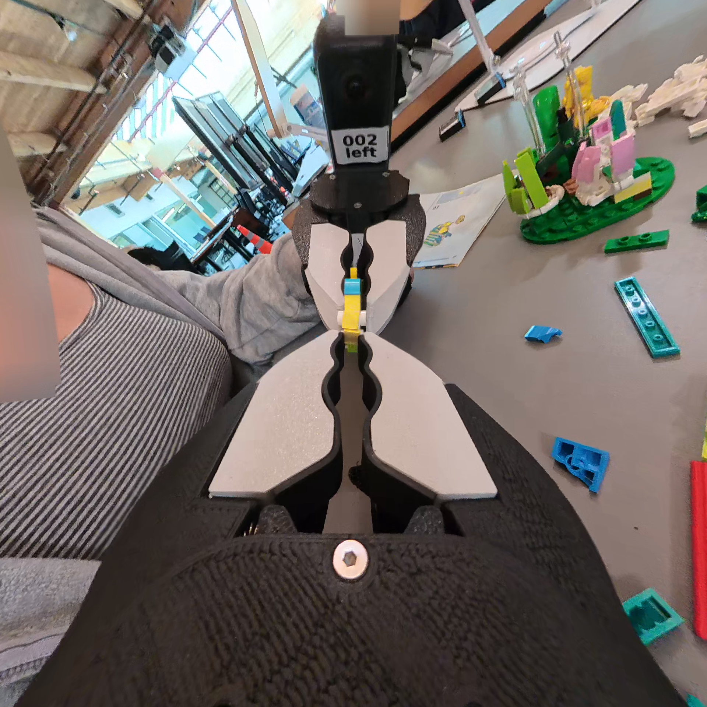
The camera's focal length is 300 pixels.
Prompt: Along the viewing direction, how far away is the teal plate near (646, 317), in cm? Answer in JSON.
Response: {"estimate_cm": 13.4}

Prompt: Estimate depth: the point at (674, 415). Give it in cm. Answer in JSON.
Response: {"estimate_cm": 10.8}

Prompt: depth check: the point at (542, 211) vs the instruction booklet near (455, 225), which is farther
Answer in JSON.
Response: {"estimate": "instruction booklet near (455, 225)"}

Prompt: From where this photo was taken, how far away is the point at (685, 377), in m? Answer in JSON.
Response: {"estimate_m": 0.113}

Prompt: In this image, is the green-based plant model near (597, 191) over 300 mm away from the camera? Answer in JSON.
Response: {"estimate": false}

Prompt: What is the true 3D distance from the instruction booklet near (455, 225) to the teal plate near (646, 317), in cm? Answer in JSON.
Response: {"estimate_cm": 19.4}

